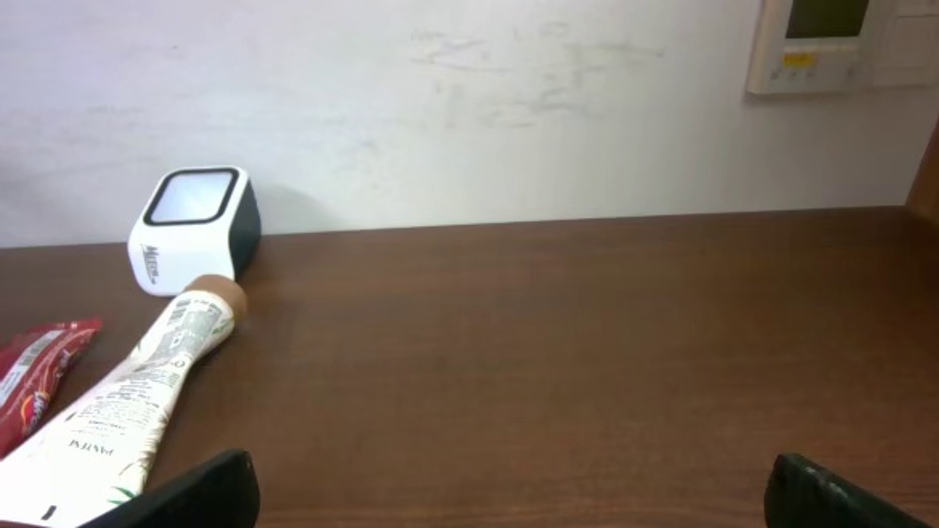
end effector to the red wrapper axial ... 24.5 cm
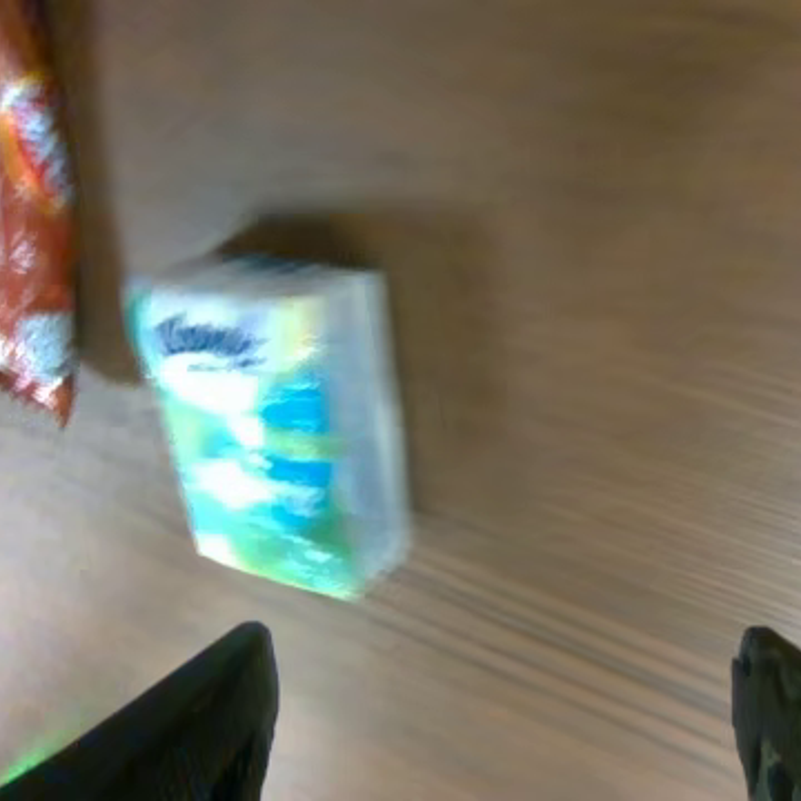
end effector to the teal packet at <256, 330> axial ... 6.4 cm
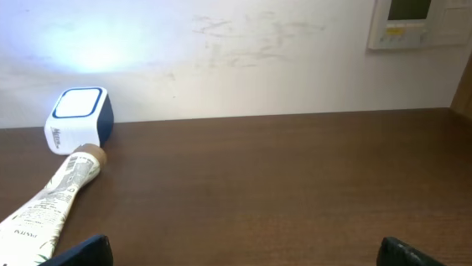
end effector to the white tube axial ... 14.1 cm
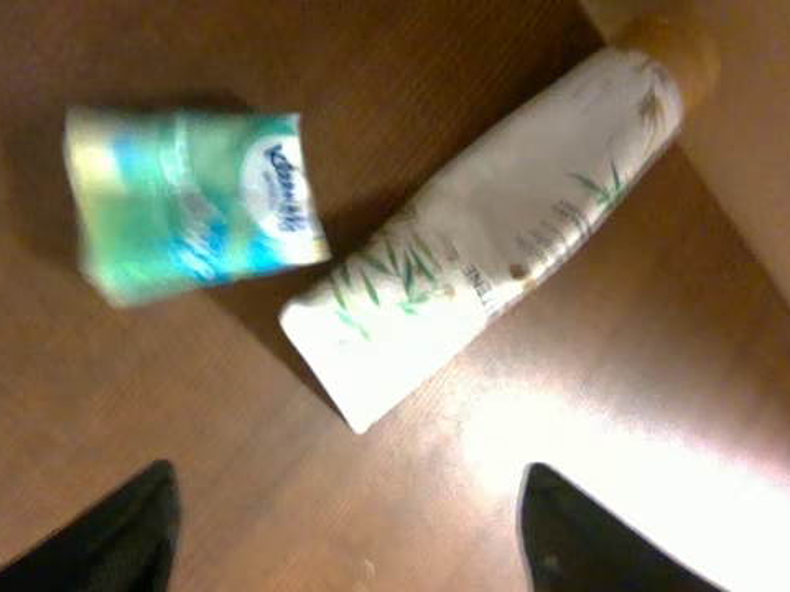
end effector to the teal packet axial ... 9.1 cm
